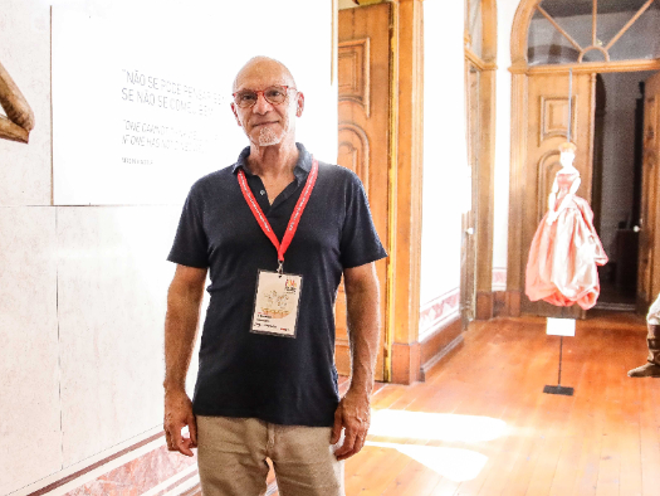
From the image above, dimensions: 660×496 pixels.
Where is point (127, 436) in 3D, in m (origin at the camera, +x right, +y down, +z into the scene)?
(-0.66, 0.62, 2.25)

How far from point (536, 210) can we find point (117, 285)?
674 cm

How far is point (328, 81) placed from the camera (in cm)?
369

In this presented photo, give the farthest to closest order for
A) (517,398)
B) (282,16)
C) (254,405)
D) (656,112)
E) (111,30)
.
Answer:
(656,112) → (517,398) → (282,16) → (111,30) → (254,405)

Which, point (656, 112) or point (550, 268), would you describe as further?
point (656, 112)

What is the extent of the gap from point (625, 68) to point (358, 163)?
3.98 m

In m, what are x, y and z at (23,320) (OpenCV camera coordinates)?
(-0.82, 0.19, 1.82)

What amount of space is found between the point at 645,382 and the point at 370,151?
2.68m

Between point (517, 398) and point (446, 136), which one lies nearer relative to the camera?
point (517, 398)

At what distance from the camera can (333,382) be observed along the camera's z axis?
1735mm

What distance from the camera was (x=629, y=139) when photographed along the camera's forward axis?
9580mm

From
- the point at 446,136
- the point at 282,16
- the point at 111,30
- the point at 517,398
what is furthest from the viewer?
the point at 446,136

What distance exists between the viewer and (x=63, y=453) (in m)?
1.97

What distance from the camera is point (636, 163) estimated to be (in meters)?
9.45

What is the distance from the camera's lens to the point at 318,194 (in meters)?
1.69

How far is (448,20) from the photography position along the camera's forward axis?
6148 mm

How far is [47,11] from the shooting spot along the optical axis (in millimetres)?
1888

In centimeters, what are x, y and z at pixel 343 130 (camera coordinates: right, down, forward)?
(10, -89, 543)

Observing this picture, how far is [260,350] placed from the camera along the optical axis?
1.64 m

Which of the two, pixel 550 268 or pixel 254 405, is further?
pixel 550 268

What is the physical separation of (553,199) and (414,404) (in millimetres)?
2110

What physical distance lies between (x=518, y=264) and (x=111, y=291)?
22.1ft

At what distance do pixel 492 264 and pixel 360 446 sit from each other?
676 cm
